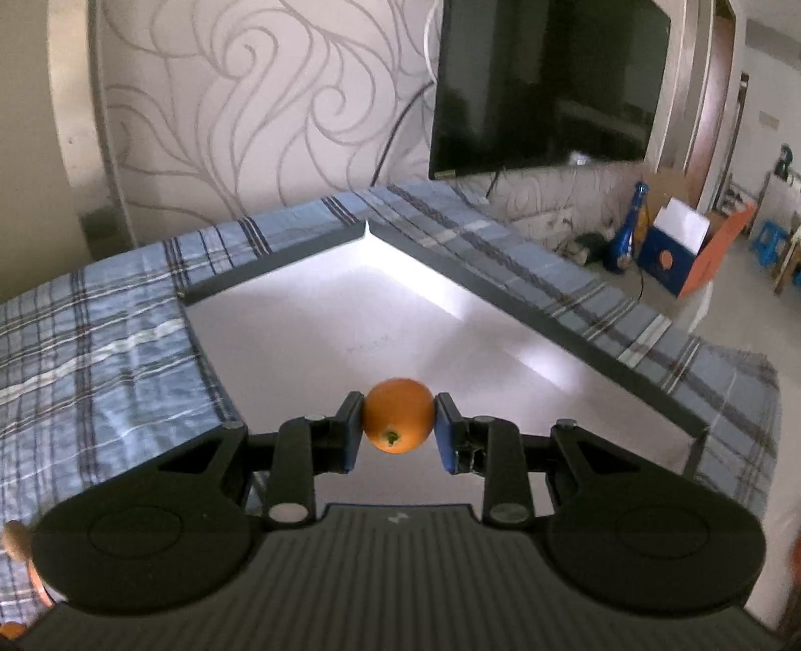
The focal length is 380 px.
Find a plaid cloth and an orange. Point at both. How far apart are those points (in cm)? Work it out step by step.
Plaid cloth: at (106, 383), depth ~ 20.8 cm
Orange: at (399, 407), depth ~ 13.1 cm
Difference across the image ~ 21.4 cm
Depth difference = 20.8 - 13.1 = 7.7 cm
Total distance = sqrt(difference across the image**2 + depth difference**2) = sqrt(21.4**2 + 7.7**2) = 22.7 cm
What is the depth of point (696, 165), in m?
1.50
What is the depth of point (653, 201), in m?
1.04
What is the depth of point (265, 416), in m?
0.20
